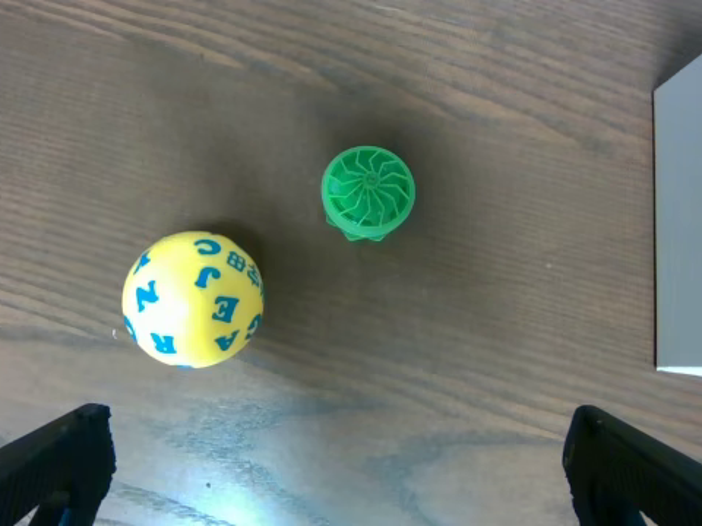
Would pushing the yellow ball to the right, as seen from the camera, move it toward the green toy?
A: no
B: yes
B: yes
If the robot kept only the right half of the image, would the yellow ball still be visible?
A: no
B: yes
A: no
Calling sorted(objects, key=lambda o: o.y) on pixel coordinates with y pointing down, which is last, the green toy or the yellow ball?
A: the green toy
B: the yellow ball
B: the yellow ball
